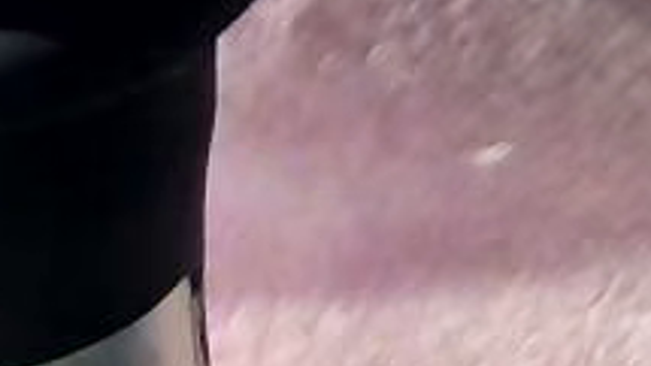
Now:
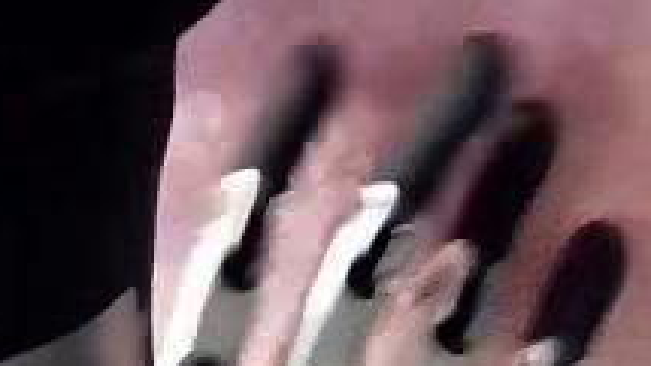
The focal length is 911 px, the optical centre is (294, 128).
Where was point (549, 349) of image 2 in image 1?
moved
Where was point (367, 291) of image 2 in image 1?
moved
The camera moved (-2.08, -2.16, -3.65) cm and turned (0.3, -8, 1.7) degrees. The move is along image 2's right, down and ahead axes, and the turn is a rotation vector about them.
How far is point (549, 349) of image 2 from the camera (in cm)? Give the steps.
In image 1: it moved, so can't triangulate
Depth by eye ~ 18.9 cm
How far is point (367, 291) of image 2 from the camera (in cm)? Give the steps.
In image 1: it moved, so can't triangulate
Depth by eye ~ 18.5 cm
